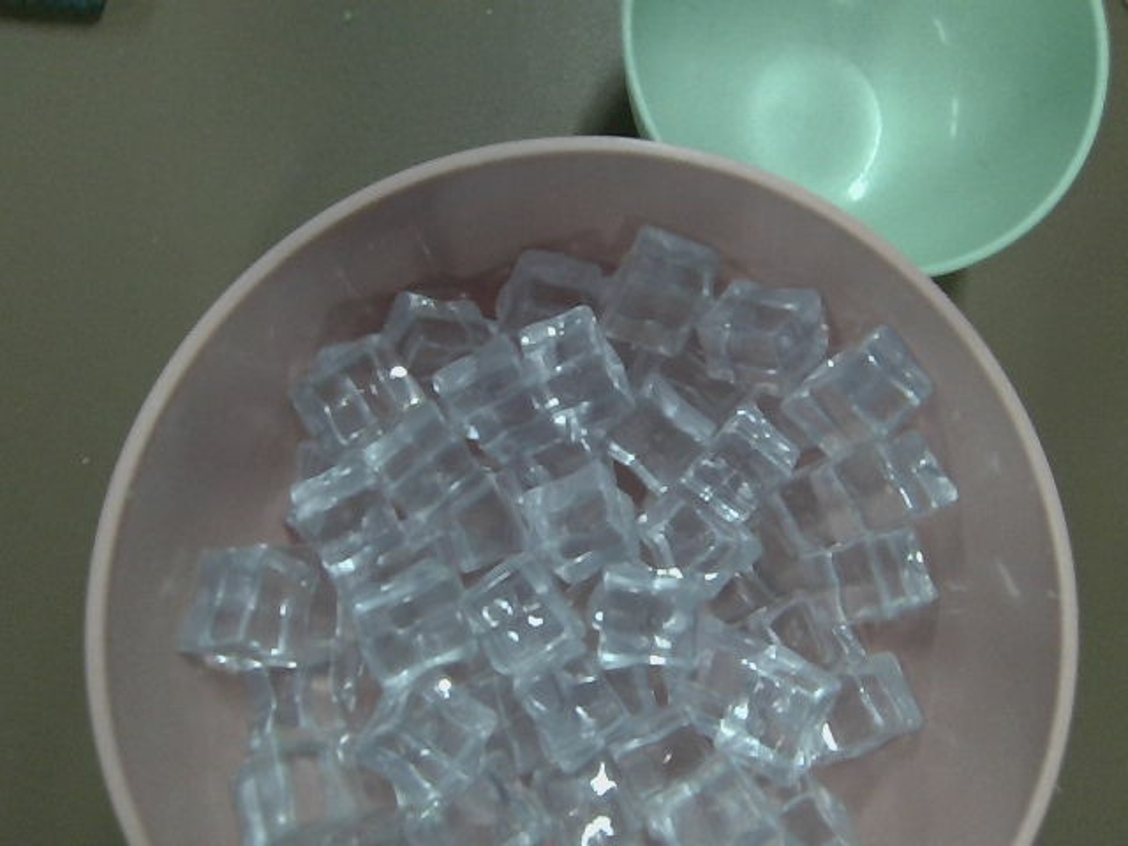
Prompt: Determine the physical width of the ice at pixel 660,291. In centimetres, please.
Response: approximately 2.5 cm

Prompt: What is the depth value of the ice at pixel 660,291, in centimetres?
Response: approximately 20.4 cm

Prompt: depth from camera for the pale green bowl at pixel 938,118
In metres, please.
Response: approximately 0.262 m

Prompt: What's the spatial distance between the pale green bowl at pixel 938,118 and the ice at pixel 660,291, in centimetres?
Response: approximately 13.0 cm

